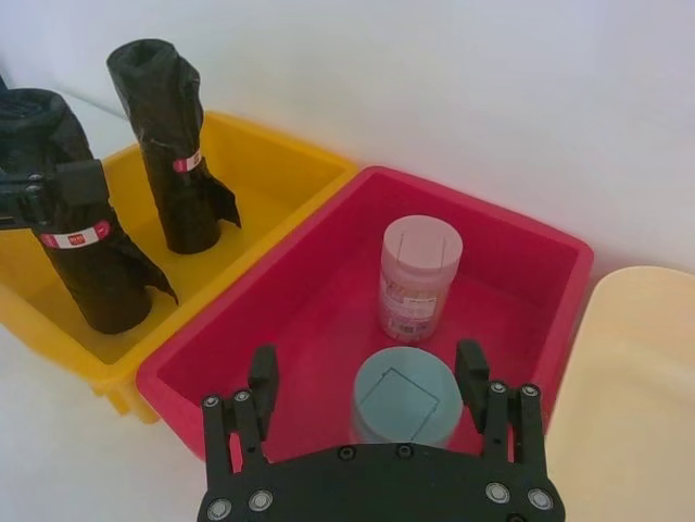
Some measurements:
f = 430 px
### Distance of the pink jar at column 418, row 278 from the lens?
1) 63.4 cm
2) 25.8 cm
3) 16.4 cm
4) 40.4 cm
2

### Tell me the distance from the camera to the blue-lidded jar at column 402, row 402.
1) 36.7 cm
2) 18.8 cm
2

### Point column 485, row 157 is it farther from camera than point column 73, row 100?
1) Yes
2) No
2

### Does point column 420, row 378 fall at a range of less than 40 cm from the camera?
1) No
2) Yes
2

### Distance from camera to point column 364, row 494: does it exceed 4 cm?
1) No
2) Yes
2

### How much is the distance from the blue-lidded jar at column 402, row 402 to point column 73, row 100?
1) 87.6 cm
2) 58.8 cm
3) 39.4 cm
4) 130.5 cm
2

